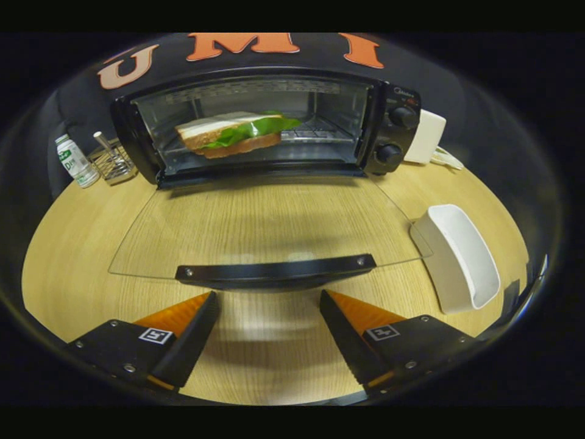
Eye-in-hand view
Assess if the spot at pixel (184, 207) is at a larger distance from the camera than the spot at pixel (137, 277).
Answer:
Yes
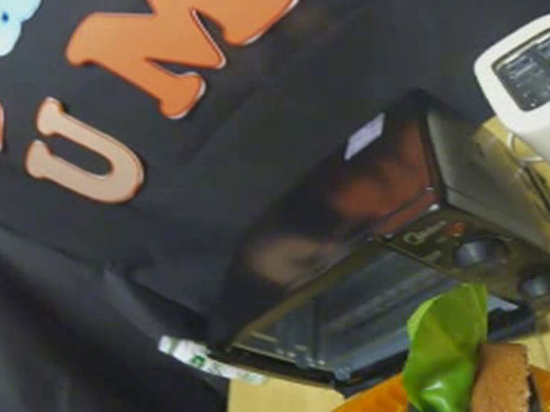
Assess if the spot at pixel (340, 97) is at a larger distance from the camera than the spot at pixel (420, 394).
Answer:
Yes
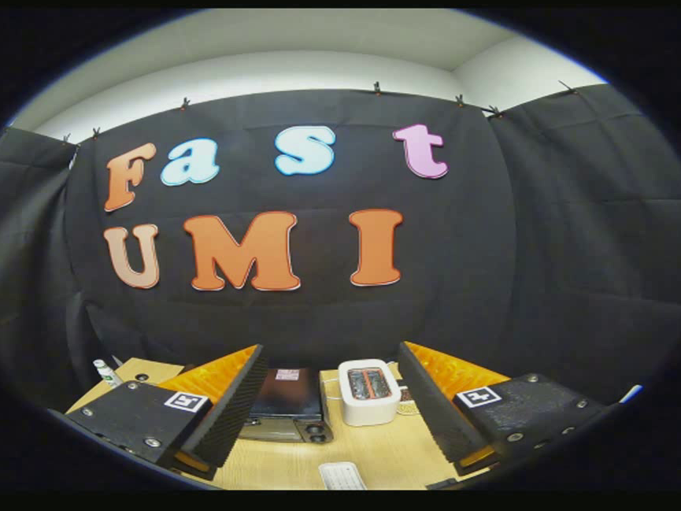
Assess if the wooden table at (387, 454) is at a larger distance from the camera than the white two-slot toaster at (370, 392).
Answer:
No
